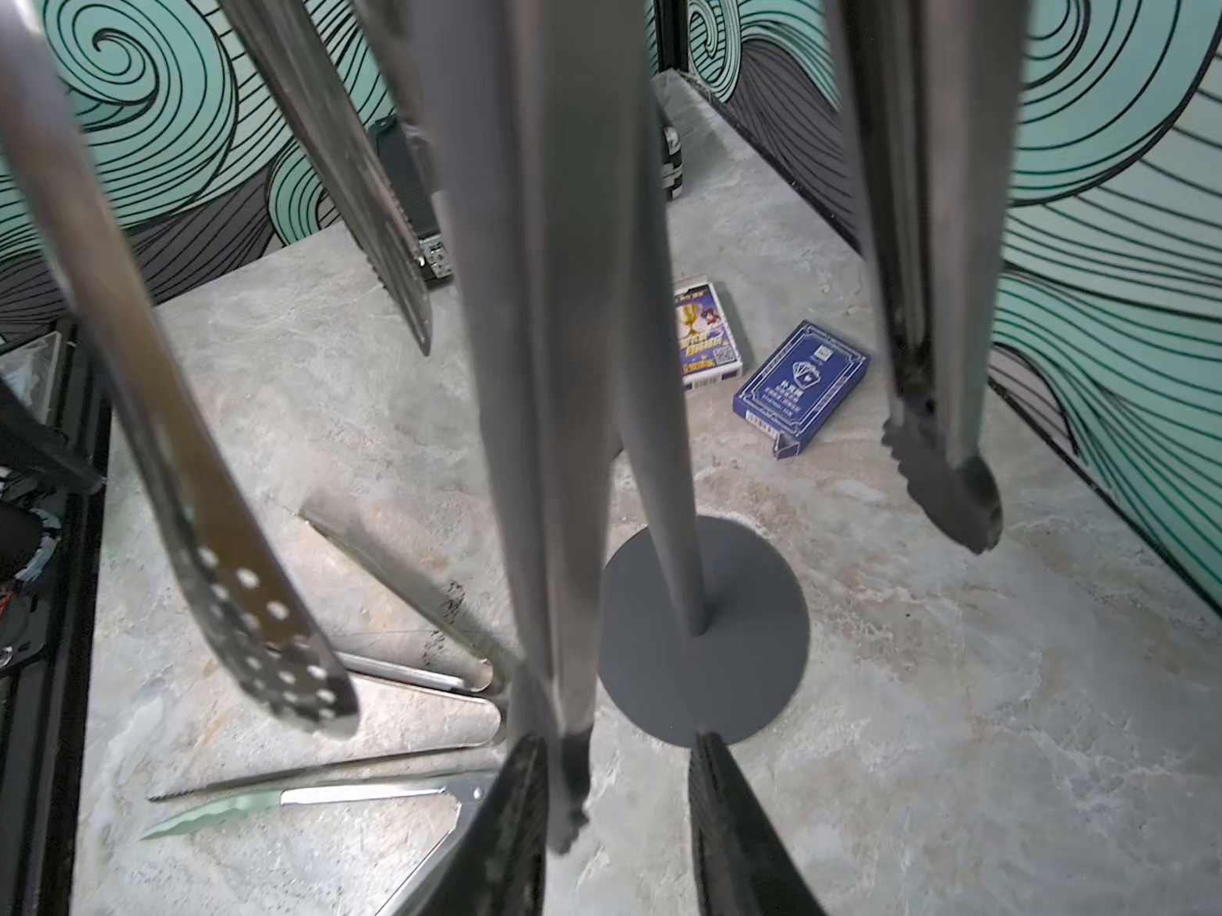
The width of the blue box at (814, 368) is 62 millimetres.
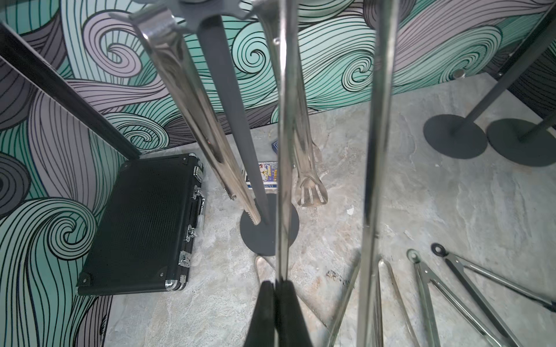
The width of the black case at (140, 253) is 231 millimetres.
